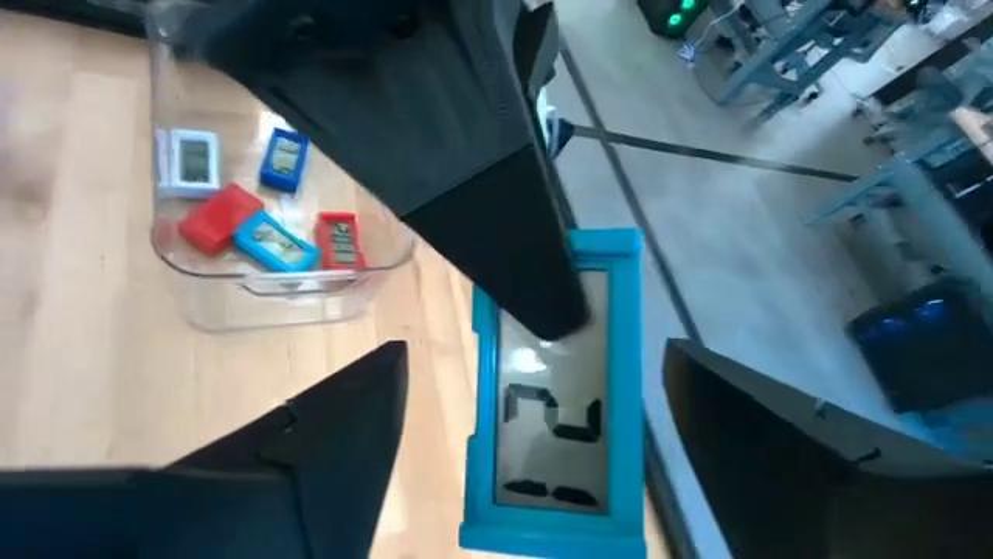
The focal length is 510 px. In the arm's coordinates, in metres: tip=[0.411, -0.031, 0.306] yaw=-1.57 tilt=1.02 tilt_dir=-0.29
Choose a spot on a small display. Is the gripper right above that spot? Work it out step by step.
Small display: at (546, 420)
Spot straight below the gripper: (543, 363)
Offset right in the image: about 0.000 m
Offset up in the image: about -0.013 m
Image right, in the arm's axes = (cos(yaw), sin(yaw)) = (cos(-1.57), sin(-1.57)) = (0.001, -1.000)
Image up, in the arm's axes = (-sin(yaw), cos(yaw)) = (1.000, 0.001)
Move = offset right * image right + offset up * image up = 0.000 * (0.001, -1.000) + (-0.013) * (1.000, 0.001) = (-0.013, 0.000) m
New position = tip + move = (0.411, -0.031) + (-0.013, 0.000) = (0.398, -0.031) m
Length of the move = sqrt((-0.013)^2 + 0.000^2) = 0.013 m
Lined up (within 0.02 m)? 0.013 < 0.02, so yes
